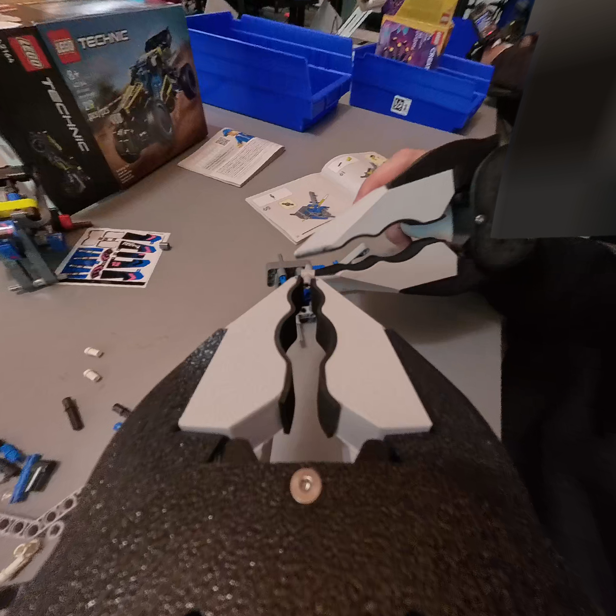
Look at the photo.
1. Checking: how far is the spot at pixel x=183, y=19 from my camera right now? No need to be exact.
0.32 m.
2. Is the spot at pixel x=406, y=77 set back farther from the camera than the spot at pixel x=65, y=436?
Yes.
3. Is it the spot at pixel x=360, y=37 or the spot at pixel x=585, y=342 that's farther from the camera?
The spot at pixel x=360, y=37.
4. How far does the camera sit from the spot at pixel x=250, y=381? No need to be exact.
0.08 m.
